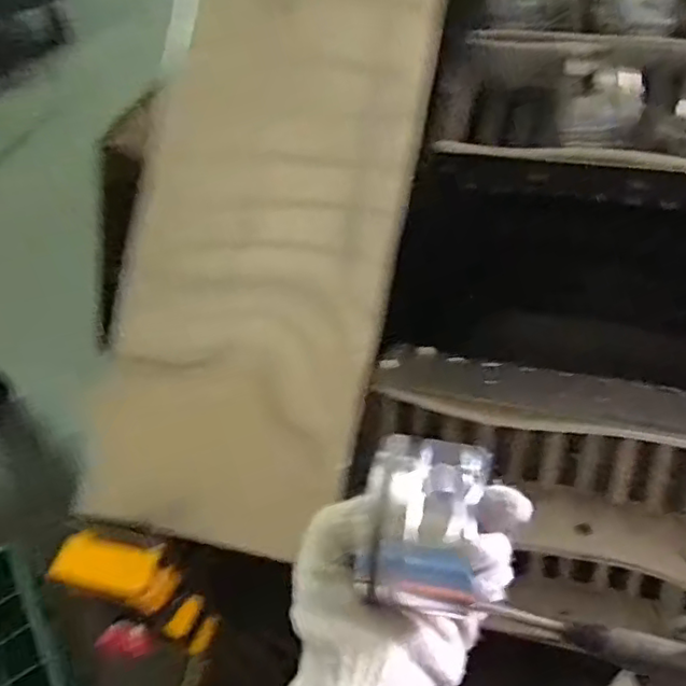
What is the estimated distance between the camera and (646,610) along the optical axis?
53.3cm

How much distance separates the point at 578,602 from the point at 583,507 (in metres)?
0.105

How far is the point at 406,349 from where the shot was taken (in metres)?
0.522

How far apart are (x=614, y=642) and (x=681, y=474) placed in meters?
0.240

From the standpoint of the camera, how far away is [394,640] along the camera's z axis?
1.064 ft

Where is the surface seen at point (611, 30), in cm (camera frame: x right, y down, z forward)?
(22.2, -25.6, 53.8)

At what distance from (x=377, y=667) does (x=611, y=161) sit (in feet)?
1.348

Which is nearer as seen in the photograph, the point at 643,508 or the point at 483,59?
the point at 643,508

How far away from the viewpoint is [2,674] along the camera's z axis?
1401 mm

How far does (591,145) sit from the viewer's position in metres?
0.516

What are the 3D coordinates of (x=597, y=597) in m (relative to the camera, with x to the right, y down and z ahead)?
(0.224, 0.224, 0.548)

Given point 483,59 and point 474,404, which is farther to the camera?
point 483,59

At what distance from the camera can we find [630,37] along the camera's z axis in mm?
520

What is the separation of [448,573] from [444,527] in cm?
2.5

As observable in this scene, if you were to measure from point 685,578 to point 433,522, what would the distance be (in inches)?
11.50

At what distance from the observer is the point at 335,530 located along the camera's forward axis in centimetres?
32.9

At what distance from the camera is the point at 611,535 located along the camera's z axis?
1.603 feet

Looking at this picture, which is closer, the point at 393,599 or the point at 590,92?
the point at 393,599

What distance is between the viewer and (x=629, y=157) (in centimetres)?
50.7

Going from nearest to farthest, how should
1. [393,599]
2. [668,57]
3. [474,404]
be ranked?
[393,599], [474,404], [668,57]

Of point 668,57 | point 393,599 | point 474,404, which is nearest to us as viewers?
point 393,599

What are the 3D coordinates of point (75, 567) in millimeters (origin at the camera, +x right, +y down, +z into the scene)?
(-196, 168, 512)

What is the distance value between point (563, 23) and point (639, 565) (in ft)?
1.500
